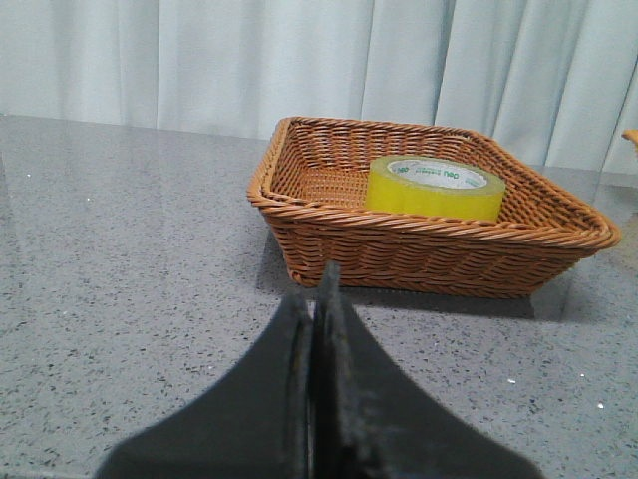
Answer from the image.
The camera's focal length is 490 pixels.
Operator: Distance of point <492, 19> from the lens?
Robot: 71.2 centimeters
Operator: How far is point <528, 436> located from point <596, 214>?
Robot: 17.6 centimeters
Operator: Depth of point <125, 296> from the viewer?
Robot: 30.9 centimeters
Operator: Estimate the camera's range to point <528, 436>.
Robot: 22.9 centimeters
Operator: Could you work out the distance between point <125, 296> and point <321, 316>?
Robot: 24.0 centimeters
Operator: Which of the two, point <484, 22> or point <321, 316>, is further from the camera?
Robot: point <484, 22>
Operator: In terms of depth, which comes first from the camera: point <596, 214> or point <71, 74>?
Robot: point <596, 214>
